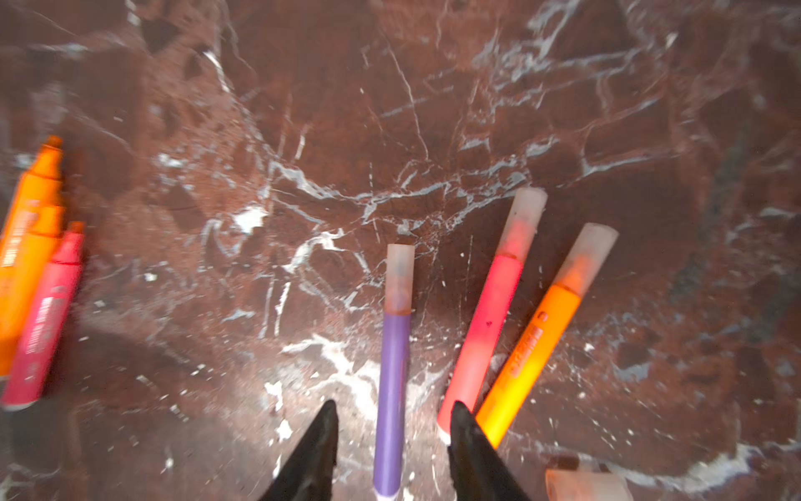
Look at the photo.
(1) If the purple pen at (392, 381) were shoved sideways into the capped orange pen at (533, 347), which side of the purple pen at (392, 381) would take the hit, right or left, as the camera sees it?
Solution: right
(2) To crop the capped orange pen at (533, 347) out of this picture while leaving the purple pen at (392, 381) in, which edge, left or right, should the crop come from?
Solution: right
